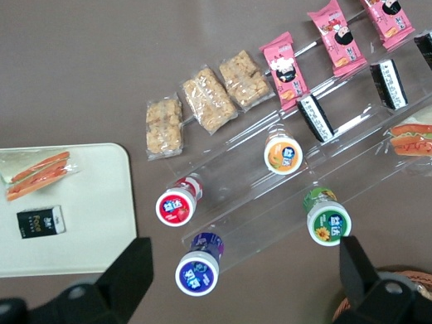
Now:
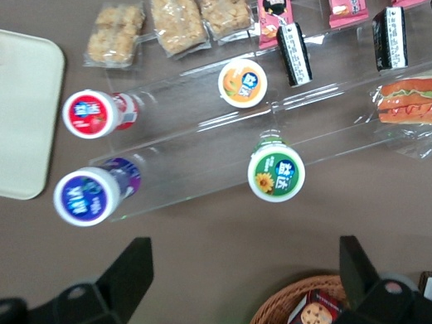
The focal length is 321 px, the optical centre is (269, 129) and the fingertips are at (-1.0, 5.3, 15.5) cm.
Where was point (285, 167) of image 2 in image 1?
[335, 219]
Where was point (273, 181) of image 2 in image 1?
[328, 232]
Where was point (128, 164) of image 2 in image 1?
[212, 236]
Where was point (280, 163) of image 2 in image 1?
[331, 217]
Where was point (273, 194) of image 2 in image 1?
[331, 240]
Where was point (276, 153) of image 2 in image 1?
[326, 211]
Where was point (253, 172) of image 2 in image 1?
[312, 228]
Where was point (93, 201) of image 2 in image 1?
[203, 277]
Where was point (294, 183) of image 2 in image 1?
[345, 229]
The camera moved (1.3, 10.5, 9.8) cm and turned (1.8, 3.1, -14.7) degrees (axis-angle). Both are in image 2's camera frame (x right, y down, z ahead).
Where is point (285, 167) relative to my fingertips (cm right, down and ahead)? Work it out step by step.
In image 1: (335, 219)
Lens distortion: small
Without the rotation = (335, 219) rotated by (-1.8, -3.1, 14.7) degrees = (292, 241)
Parallax in y = 241 - 167 = 74 px
Pixels from centre = 241 - 129 = 112 px
Depth = (focal length · move down - pixels from centre · move ahead) / parallax = (321 · 10.5 - 112 · 9.8) / 74 = (3370.5 - 1097.6) / 74 = 2272.9 / 74 = 30.7 cm
Right of the camera = (x - centre x) · depth / focal length = (285 - 269) · 30.7 / 321 = 1.5 cm
Down from the camera = (y - centre y) · depth / focal length = (167 - 129) · 30.7 / 321 = 3.6 cm
Offset = (right, down, depth) - fingertips = (1.5, 3.6, 30.7) - (-1.0, 5.3, 15.5) = (2.5, -1.7, 15.2) cm
Between the fingers? no
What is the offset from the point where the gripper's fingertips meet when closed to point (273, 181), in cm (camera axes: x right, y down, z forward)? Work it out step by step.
In image 1: (328, 232)
Lens distortion: small
Without the rotation = (328, 232) rotated by (-1.8, -3.1, 14.7) degrees = (282, 252)
Parallax in y = 252 - 181 = 71 px
Pixels from centre = 252 - 129 = 123 px
Depth = (focal length · move down - pixels from centre · move ahead) / parallax = (321 · 10.5 - 123 · 9.8) / 71 = (3370.5 - 1205.4) / 71 = 2165.1 / 71 = 30.5 cm
Right of the camera = (x - centre x) · depth / focal length = (273 - 269) · 30.5 / 321 = 0.4 cm
Down from the camera = (y - centre y) · depth / focal length = (181 - 129) · 30.5 / 321 = 4.9 cm
Offset = (right, down, depth) - fingertips = (0.4, 4.9, 30.5) - (-1.0, 5.3, 15.5) = (1.4, -0.4, 15.0) cm
Between the fingers? no
